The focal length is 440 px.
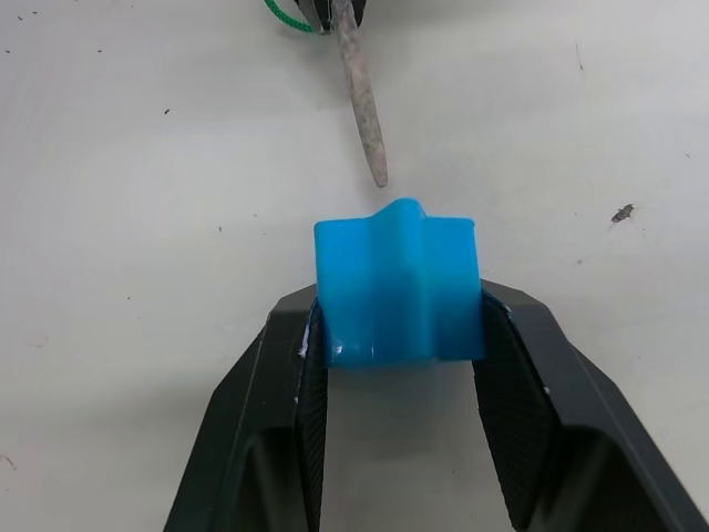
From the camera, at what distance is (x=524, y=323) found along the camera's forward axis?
7.1 centimetres

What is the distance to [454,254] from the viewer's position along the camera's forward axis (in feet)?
0.274

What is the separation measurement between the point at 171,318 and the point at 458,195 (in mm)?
76

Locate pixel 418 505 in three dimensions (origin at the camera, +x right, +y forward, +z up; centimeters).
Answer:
(1.2, 8.1, -4.6)

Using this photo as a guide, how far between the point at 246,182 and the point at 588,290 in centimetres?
8.9

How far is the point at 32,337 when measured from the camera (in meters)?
0.099

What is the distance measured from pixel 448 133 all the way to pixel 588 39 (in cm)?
5.5

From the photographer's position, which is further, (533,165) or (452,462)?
(533,165)

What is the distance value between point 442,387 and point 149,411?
6.5 cm

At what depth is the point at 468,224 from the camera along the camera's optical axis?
0.282ft

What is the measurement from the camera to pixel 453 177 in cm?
11.1

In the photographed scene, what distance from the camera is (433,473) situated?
0.274 feet

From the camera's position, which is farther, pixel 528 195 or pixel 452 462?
pixel 528 195

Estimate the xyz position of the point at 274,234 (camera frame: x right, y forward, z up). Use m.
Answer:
(-0.020, 0.107, 0.007)

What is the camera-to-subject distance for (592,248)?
0.350 feet

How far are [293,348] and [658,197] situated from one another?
103 mm

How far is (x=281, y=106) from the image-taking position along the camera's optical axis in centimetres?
11.7

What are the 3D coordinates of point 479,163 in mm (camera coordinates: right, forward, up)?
(32, 112, 26)

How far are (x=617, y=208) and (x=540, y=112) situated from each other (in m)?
0.033

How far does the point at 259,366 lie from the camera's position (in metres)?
0.066
